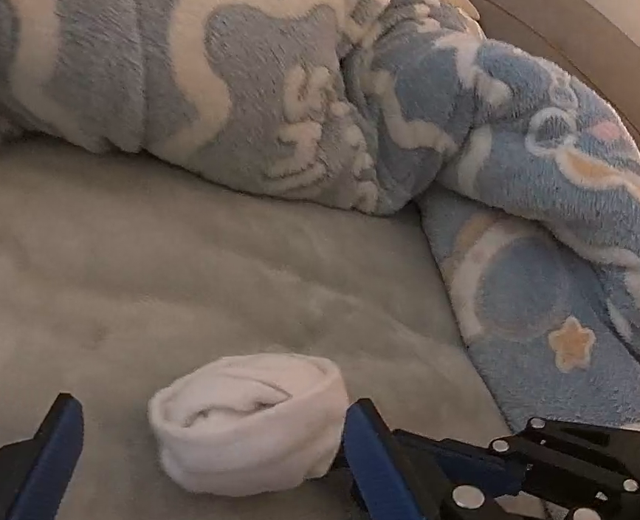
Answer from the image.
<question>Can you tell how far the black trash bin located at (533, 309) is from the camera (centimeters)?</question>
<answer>I can't spot any black trash bin.</answer>
<question>Give the depth of point (54, 343) relative to the camera. Report lengths in centimeters.</question>
<answer>13.6 cm</answer>
<question>Depth estimate for point (491, 16), please. Report lengths in centimeters.</question>
<answer>151.0 cm</answer>
<question>Need to know the nearer one: point (351, 347) or the fluffy grey-and-blue blanket located at (82, 40).</question>
<answer>the fluffy grey-and-blue blanket located at (82, 40)</answer>
